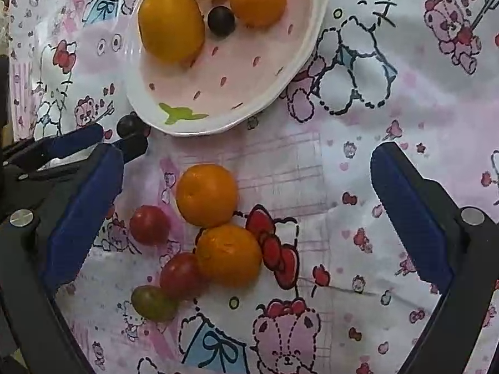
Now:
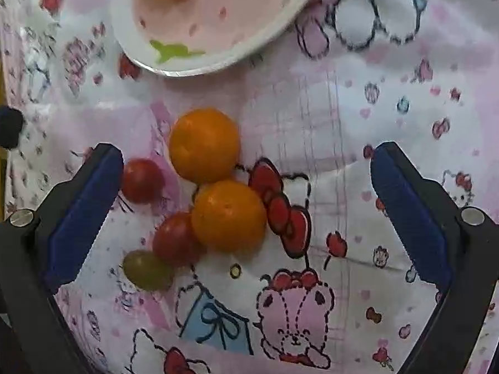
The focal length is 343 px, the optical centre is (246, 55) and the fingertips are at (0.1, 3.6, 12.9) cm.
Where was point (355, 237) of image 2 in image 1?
[337, 269]
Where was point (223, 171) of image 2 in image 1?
[224, 217]
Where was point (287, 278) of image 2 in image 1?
[279, 307]
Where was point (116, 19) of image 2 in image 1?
[128, 83]
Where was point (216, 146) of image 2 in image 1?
[218, 194]
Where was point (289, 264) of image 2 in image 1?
[281, 295]
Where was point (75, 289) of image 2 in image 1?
[81, 324]
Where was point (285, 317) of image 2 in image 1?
[278, 340]
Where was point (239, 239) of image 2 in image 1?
[237, 274]
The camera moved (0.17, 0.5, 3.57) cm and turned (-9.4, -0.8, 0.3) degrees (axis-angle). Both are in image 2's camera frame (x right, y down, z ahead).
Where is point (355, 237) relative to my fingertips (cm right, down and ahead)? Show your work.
Match in image 1: (337, 269)
Lens distortion: too large to triangulate
Estimated depth: about 14.2 cm
Right of the camera: about 5.2 cm
Down from the camera: about 8.8 cm
Offset = (right, down, depth) - fingertips = (5.2, 8.8, 14.2) - (0.1, 3.6, 12.9) = (5.1, 5.2, 1.3) cm
Between the fingers? no
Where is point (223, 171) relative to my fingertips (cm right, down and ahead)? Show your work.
Match in image 1: (224, 217)
Lens distortion: too large to triangulate
Estimated depth: about 18.4 cm
Right of the camera: about -1.3 cm
Down from the camera: about 6.5 cm
Offset = (right, down, depth) - fingertips = (-1.3, 6.5, 18.4) - (0.1, 3.6, 12.9) = (-1.4, 2.9, 5.5) cm
Between the fingers? no
